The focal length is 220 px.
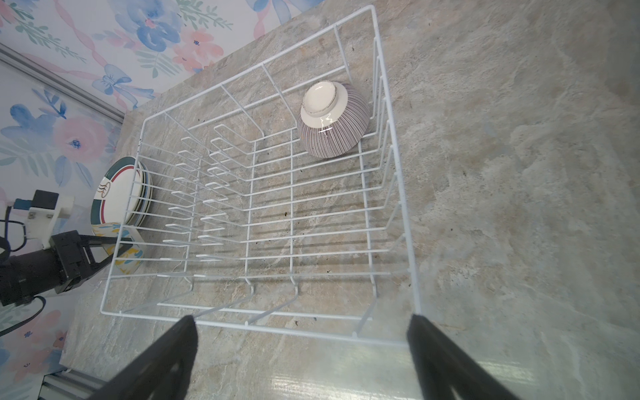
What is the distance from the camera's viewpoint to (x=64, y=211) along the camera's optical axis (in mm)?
366

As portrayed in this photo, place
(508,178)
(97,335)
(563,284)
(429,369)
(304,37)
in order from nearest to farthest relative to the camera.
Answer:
(429,369), (563,284), (508,178), (304,37), (97,335)

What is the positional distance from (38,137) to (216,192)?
23.77 inches

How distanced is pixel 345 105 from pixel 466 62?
0.598 ft

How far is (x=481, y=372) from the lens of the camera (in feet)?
0.206

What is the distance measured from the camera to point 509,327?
22.2 cm

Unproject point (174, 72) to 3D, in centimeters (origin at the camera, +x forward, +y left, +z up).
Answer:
(64.4, 36.7, 34.3)

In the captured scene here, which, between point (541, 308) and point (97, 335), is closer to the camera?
point (541, 308)

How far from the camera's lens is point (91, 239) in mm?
369

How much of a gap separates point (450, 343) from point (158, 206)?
2.048 ft

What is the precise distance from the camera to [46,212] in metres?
0.346

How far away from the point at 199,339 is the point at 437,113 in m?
0.501

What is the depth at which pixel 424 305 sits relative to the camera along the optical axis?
0.257 meters

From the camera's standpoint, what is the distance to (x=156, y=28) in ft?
1.763

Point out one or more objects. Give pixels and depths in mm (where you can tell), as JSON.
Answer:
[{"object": "purple-striped bowl", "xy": [332, 127], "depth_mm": 299}, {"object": "tilted yellow-blue bowl", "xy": [131, 265]}, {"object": "dish rack", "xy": [277, 329]}]

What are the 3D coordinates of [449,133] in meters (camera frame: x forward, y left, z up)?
(0.294, -0.193, 0.082)

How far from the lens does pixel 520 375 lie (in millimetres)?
210

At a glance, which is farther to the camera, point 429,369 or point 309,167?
point 309,167
